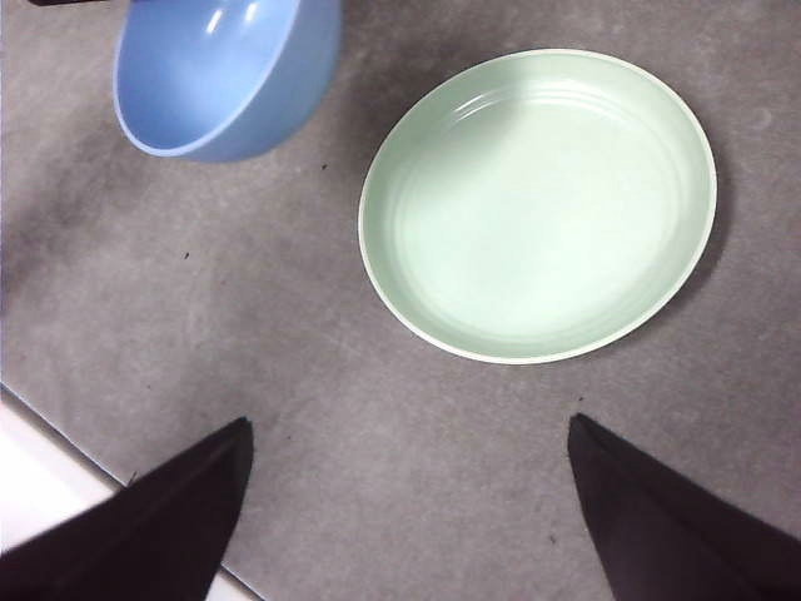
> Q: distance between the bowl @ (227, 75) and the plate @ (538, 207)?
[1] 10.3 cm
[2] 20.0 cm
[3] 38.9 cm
2
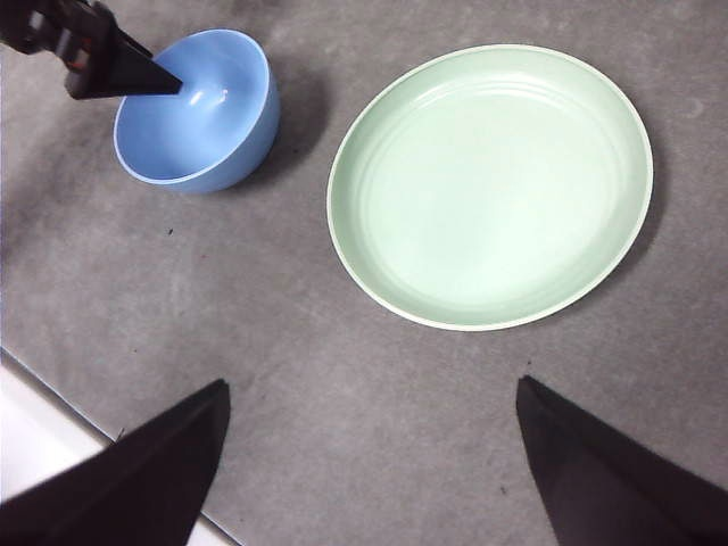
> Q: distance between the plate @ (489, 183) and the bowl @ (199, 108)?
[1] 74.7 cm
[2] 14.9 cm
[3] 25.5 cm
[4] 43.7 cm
3
